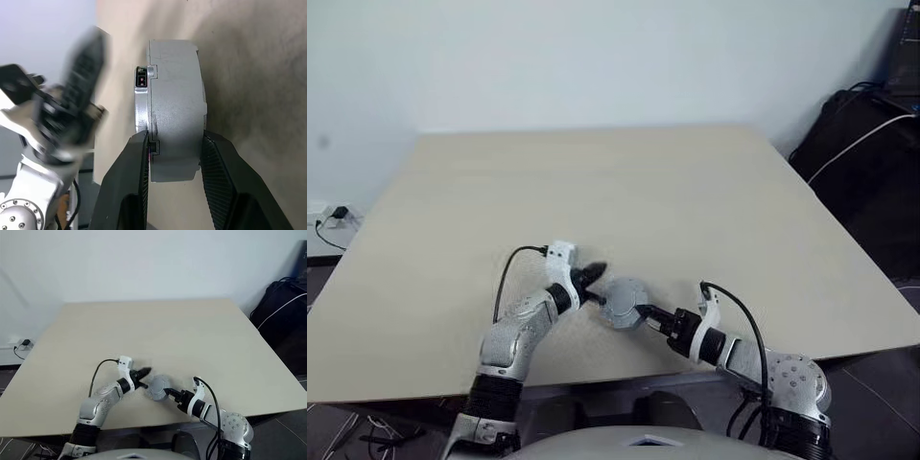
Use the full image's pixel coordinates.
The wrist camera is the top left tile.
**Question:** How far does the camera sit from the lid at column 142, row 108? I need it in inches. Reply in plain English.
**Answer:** From the viewpoint of this photo, the lid at column 142, row 108 is 3.8 inches away.

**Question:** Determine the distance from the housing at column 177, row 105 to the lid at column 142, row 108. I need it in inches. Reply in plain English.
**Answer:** The estimated distance from the lid at column 142, row 108 to the housing at column 177, row 105 is 0.7 inches.

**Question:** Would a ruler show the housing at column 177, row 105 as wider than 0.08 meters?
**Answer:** no

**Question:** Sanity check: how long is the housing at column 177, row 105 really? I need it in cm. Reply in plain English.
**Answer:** The span of the housing at column 177, row 105 along its longest direction is 8.1 centimeters.

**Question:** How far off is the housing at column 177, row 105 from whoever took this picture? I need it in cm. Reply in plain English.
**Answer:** Seen from the camera, the housing at column 177, row 105 lies at a depth of 8.8 centimeters.

